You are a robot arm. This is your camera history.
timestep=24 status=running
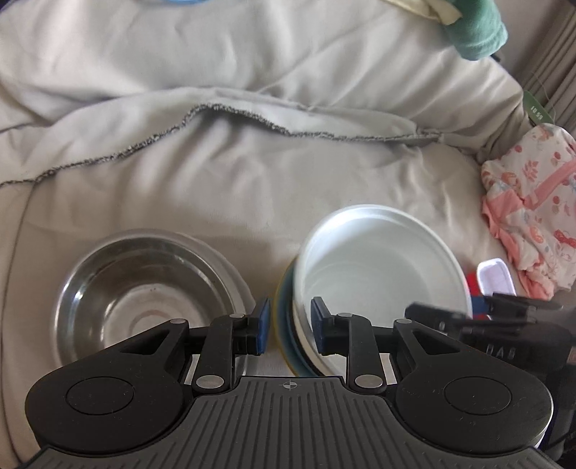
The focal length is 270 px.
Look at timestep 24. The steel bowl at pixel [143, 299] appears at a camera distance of 22.7 cm.
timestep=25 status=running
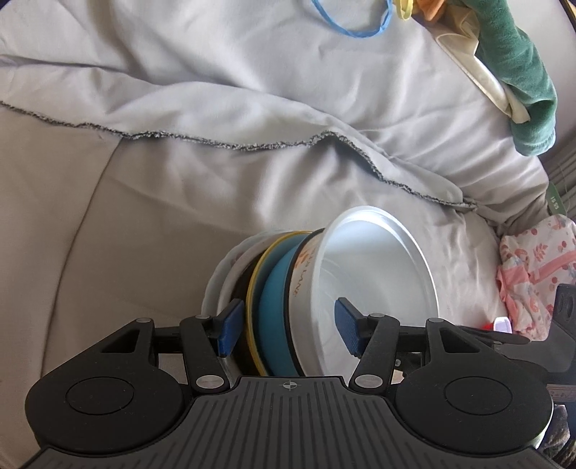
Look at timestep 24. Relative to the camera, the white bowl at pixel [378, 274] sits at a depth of 20.7 cm.
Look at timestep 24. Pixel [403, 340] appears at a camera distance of 8.1 cm.
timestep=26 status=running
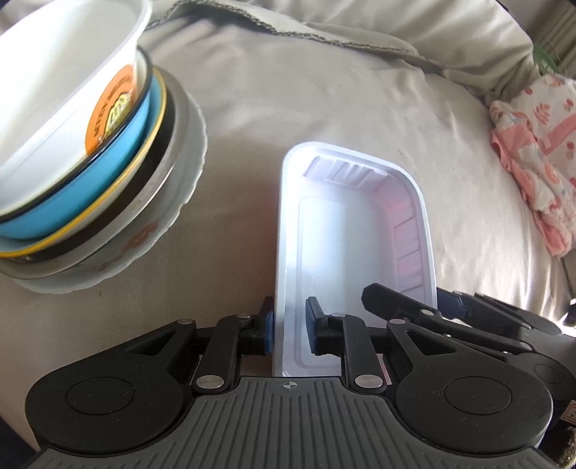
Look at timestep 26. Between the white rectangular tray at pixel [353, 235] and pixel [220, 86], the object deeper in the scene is pixel [220, 86].
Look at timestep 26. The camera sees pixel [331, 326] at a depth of 10.7 cm.
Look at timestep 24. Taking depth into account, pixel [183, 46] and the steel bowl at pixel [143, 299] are 36.1 cm apart.
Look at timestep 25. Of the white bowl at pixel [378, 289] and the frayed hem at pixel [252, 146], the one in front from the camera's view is the white bowl.
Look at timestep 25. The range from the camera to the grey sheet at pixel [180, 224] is 27.5 cm.
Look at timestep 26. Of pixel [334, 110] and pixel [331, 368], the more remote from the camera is pixel [334, 110].
